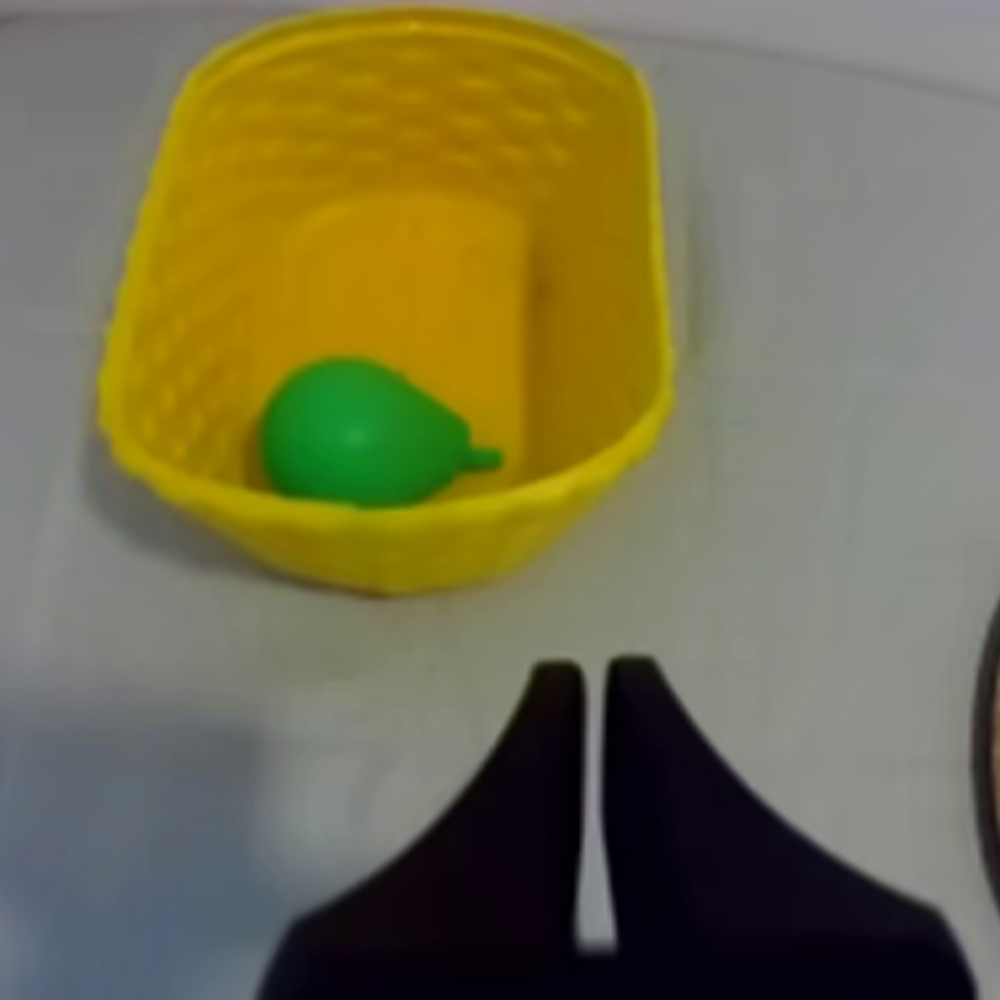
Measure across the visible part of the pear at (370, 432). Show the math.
Physical span ~ 8.9 cm
Opposite edges: (259, 432), (472, 432)
Span in pixels = 472 - 259 = 213 px
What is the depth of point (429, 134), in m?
0.433
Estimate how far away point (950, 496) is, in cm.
46.3
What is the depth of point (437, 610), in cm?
42.4
